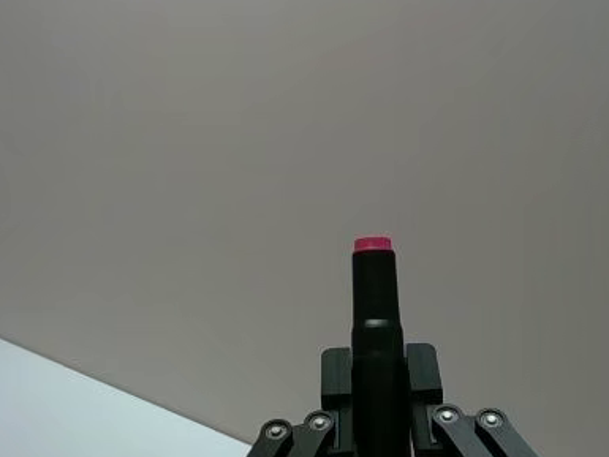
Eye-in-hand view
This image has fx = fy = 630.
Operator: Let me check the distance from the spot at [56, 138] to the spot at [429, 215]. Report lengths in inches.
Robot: I'd say 16 inches.
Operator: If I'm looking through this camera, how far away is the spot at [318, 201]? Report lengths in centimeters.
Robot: Estimated at 50 centimeters.
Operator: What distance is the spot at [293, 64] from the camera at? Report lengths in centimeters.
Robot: Maybe 49 centimeters.
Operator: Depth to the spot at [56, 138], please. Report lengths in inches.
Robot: Roughly 26 inches.
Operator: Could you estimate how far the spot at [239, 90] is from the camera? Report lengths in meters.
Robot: About 0.52 meters from the camera.
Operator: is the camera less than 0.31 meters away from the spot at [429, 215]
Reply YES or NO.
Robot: NO.
